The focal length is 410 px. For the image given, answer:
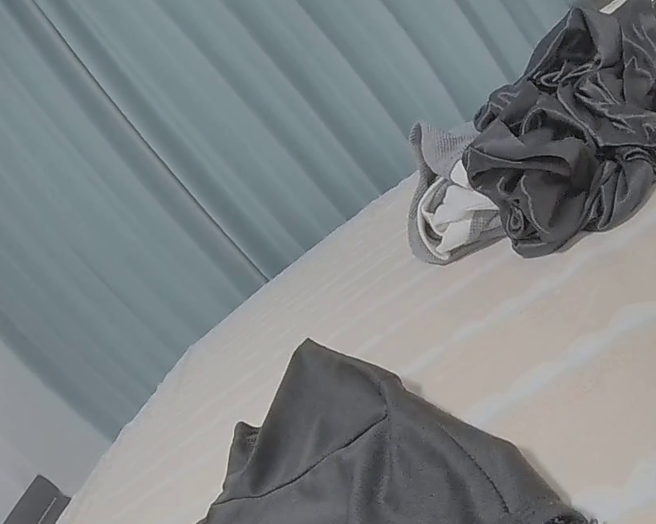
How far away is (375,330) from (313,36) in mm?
1341

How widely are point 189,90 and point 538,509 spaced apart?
171.4 cm

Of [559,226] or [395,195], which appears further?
[395,195]

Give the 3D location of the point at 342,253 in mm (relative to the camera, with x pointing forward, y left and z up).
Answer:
(852, -29, 17)

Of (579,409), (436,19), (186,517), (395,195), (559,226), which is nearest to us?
(579,409)

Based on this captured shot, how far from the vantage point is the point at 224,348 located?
95.4cm

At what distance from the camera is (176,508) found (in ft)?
1.19

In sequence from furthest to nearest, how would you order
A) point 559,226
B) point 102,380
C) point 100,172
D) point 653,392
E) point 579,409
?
point 102,380 > point 100,172 > point 559,226 > point 579,409 > point 653,392

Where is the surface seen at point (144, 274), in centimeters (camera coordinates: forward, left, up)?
(185.1, 81.4, -3.0)

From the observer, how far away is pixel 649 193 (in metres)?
0.23

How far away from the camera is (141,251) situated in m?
1.81

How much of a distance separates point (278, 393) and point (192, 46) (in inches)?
60.49

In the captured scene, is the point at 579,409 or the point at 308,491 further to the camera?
the point at 308,491

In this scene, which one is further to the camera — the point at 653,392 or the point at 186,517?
the point at 186,517

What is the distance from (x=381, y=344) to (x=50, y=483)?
8.057ft

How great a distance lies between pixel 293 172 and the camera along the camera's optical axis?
5.202 feet

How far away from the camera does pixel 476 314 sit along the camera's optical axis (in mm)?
257

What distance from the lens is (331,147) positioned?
152.9 cm

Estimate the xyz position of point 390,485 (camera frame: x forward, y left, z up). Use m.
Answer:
(0.165, -0.025, -0.098)

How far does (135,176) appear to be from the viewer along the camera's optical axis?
5.575ft

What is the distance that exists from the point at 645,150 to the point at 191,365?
118.3 centimetres

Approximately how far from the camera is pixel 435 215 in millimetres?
378

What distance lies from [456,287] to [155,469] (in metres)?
0.50
